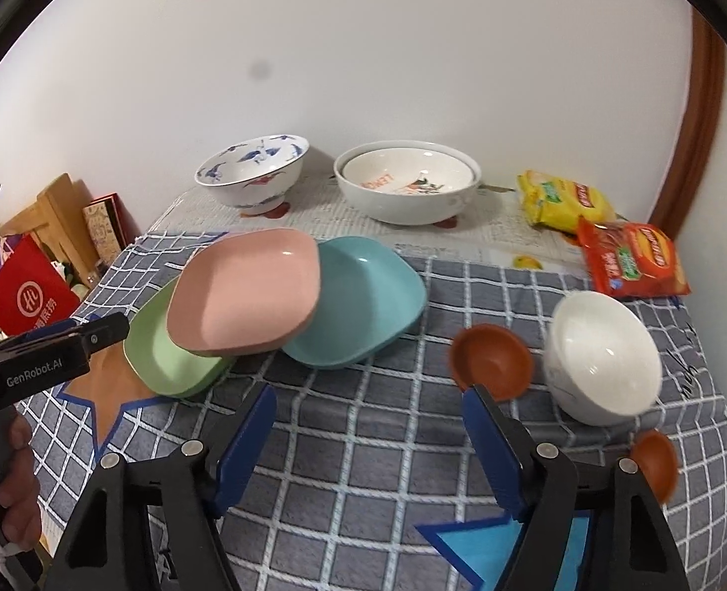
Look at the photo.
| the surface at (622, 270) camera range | 26.2 centimetres |
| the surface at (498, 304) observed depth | 29.2 centimetres |
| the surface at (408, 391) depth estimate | 23.9 centimetres |
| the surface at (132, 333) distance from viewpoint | 26.2 centimetres |
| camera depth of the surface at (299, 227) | 40.5 centimetres |
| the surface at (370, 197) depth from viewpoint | 33.8 centimetres |
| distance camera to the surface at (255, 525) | 16.6 centimetres |
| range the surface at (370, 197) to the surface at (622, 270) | 31.1 centimetres |
